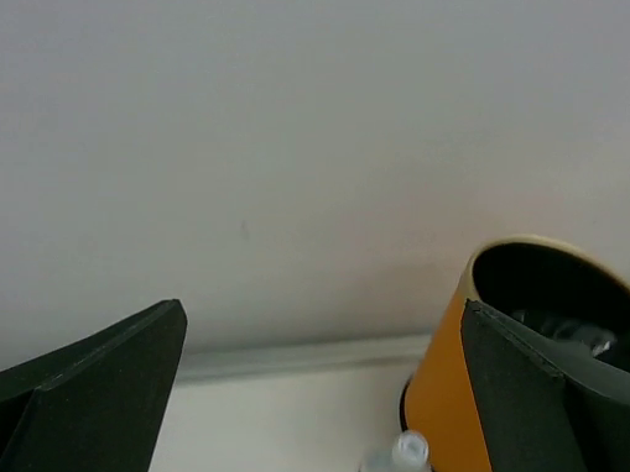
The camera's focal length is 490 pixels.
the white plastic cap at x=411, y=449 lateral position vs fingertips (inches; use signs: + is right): 2.8
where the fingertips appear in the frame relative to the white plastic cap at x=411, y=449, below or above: above
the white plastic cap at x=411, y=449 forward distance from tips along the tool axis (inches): 2.4
